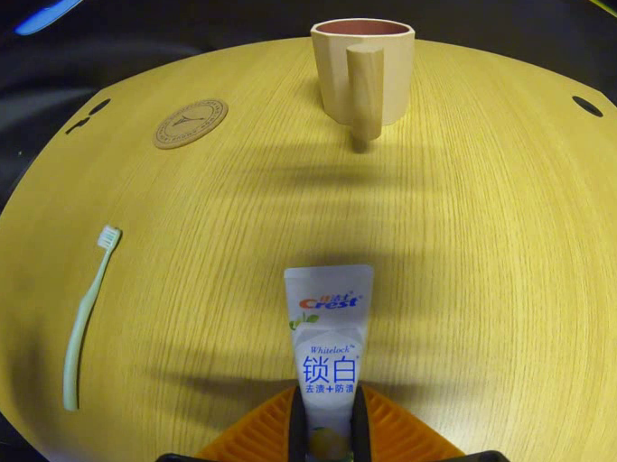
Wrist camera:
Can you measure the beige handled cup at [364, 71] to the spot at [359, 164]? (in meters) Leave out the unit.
0.084
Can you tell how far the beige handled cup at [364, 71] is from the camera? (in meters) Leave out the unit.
0.149
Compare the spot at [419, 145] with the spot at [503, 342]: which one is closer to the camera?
spot at [503, 342]
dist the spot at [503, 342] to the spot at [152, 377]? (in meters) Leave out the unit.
0.224
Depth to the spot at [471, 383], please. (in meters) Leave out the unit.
0.121
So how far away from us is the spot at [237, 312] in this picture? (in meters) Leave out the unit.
0.167
